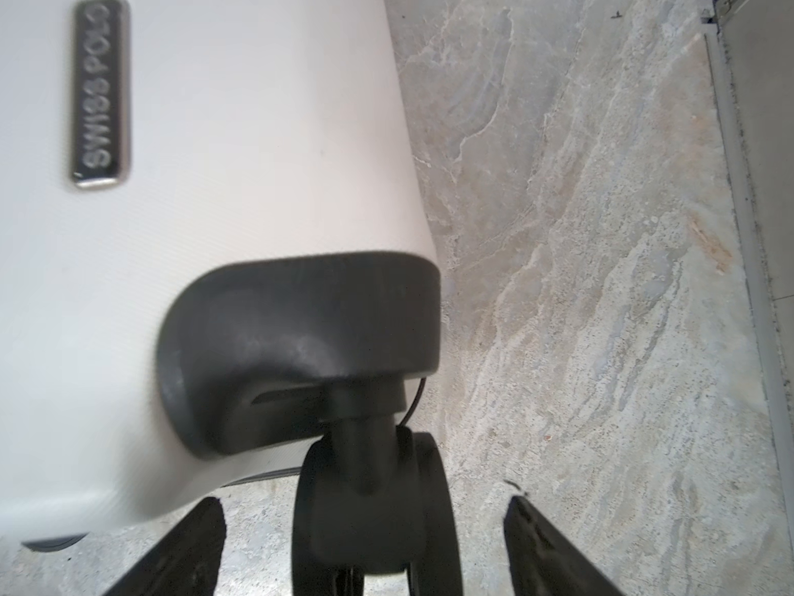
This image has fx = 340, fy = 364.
the black corner cap at (272,329) distance (gripper tips): 5 cm
